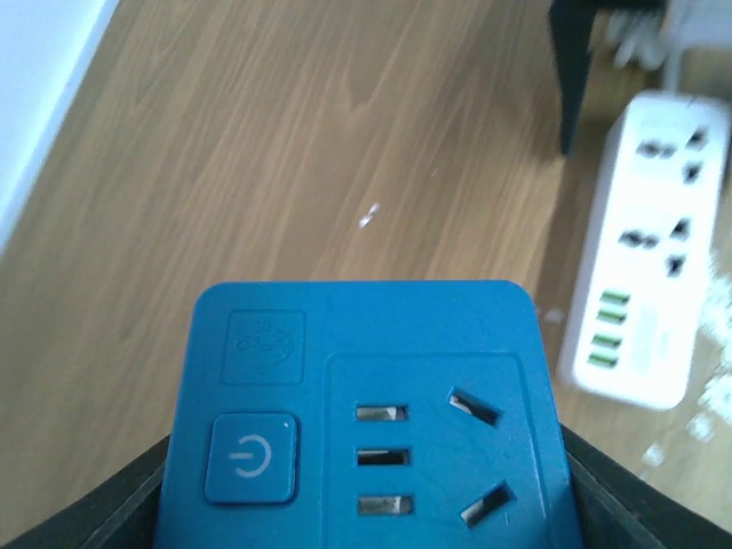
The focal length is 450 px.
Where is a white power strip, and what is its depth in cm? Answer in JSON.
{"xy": [642, 279], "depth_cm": 21.8}
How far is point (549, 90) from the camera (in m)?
0.278
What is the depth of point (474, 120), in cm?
28.3
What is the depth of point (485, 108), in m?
0.284
